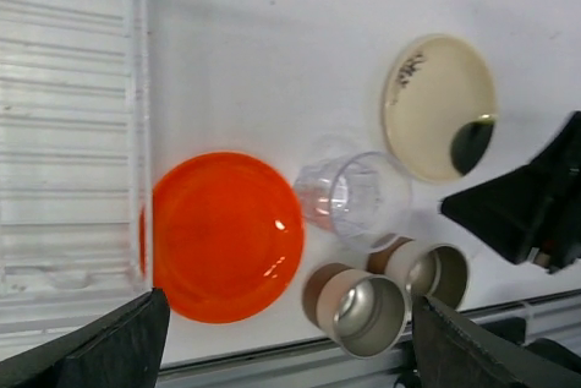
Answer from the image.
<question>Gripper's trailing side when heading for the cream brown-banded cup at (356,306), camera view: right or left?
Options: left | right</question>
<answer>left</answer>
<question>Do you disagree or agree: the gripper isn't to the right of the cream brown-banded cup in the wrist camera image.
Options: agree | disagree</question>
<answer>agree</answer>
